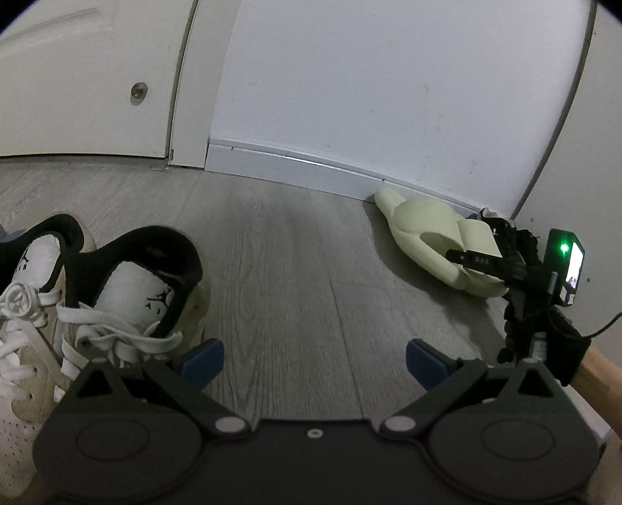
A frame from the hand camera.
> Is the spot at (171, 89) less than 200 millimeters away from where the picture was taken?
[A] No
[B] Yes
A
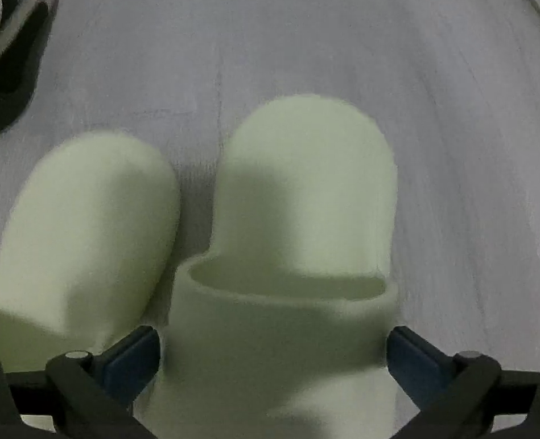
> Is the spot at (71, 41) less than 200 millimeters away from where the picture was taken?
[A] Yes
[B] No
B
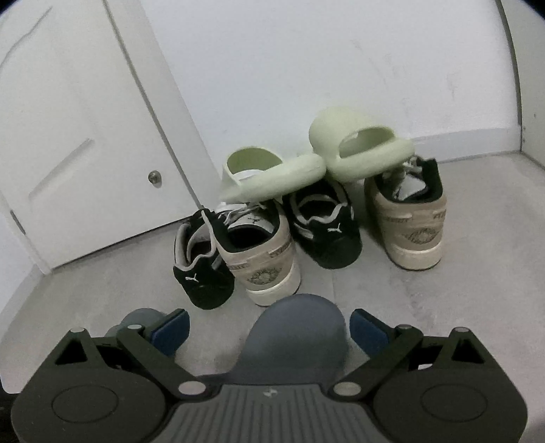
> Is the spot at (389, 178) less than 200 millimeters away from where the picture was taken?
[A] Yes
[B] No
B
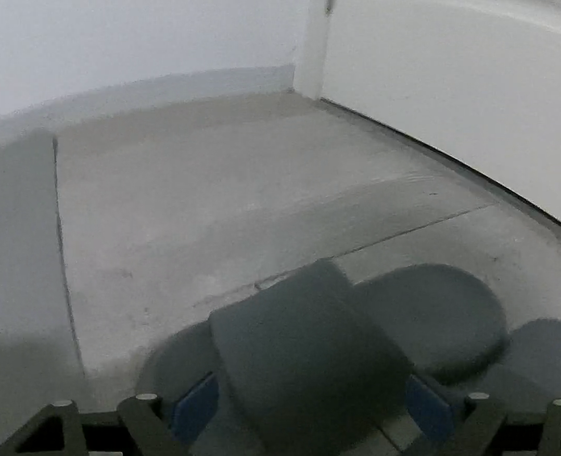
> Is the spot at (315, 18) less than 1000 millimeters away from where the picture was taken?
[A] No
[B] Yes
B
